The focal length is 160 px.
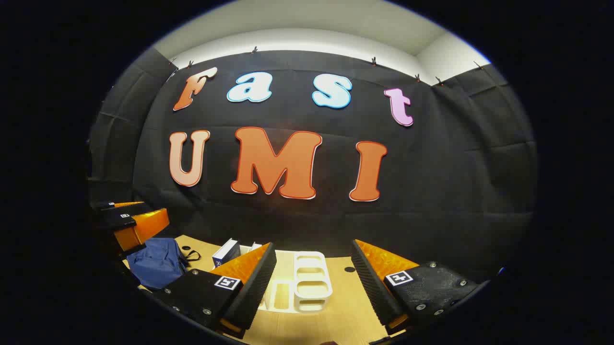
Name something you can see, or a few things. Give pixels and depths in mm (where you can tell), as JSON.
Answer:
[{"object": "bookshelf", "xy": [312, 282], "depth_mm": 329}, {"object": "blue schoolbag", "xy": [156, 263]}, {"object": "table", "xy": [345, 292]}]

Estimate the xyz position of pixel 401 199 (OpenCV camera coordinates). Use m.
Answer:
(0.465, 0.130, 0.658)

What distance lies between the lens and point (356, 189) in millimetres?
637

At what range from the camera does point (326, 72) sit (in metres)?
0.641

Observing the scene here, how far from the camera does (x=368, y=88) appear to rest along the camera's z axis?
646 mm

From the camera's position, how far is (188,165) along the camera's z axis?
1.916ft

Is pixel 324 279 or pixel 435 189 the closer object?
pixel 324 279

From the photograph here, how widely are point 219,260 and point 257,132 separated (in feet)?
1.807

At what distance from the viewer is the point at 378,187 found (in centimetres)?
64.7

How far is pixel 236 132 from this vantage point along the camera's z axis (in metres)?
0.592

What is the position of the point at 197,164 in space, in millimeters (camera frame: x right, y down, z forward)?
(-519, -62, 582)

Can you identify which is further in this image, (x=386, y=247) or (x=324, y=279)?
(x=386, y=247)

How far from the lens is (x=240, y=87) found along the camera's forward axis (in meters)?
0.614

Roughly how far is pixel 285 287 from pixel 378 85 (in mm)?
1175

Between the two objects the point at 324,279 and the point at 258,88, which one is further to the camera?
the point at 258,88

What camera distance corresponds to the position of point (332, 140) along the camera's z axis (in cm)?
62.1

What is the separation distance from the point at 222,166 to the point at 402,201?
0.875 metres

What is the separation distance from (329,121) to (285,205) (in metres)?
0.448
